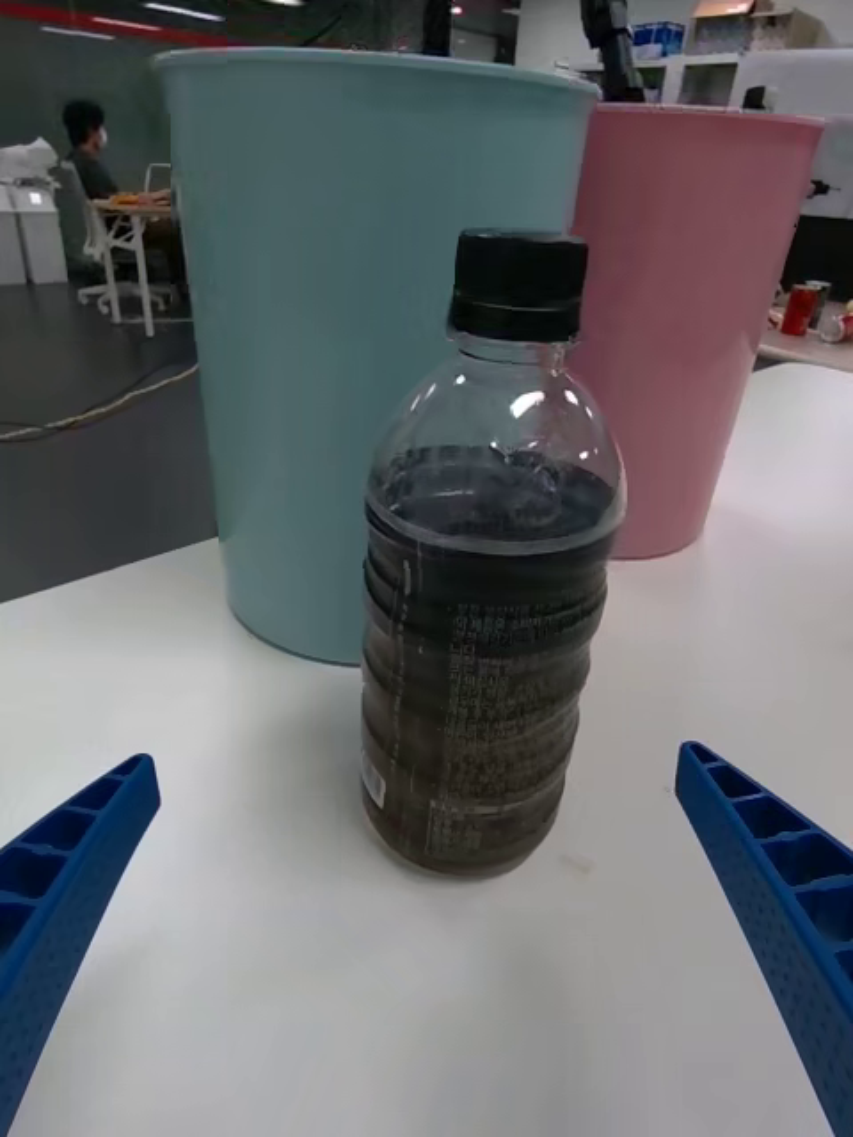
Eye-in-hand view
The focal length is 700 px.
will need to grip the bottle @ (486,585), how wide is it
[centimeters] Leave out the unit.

6

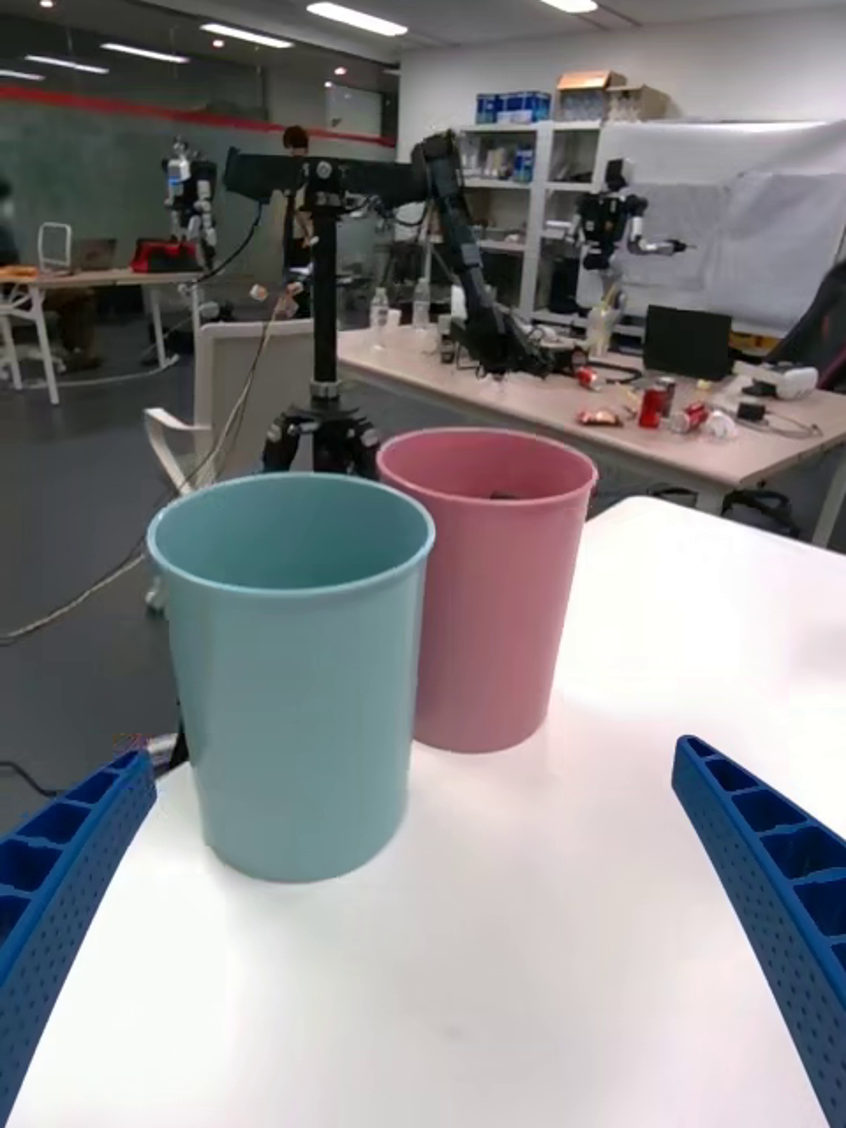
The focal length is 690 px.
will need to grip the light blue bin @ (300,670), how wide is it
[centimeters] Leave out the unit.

14

